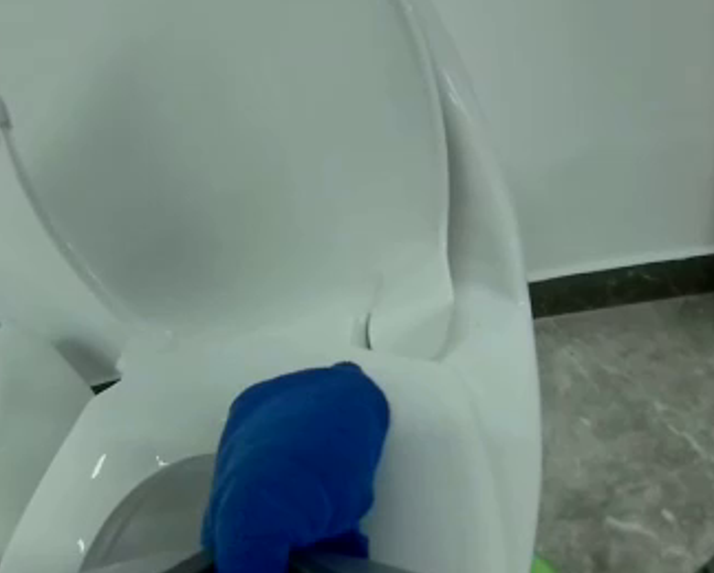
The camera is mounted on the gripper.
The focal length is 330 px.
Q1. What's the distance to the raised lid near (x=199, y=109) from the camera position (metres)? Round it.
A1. Looks like 0.19 metres.

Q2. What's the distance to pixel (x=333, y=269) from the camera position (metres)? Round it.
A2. Looks like 0.23 metres.

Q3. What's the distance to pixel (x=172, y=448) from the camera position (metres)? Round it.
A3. Looks like 0.20 metres.

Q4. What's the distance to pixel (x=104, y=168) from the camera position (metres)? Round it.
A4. Looks like 0.22 metres.

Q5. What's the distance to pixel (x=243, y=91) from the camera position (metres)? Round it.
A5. Looks like 0.19 metres.

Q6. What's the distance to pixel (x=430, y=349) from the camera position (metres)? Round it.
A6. Looks like 0.17 metres.

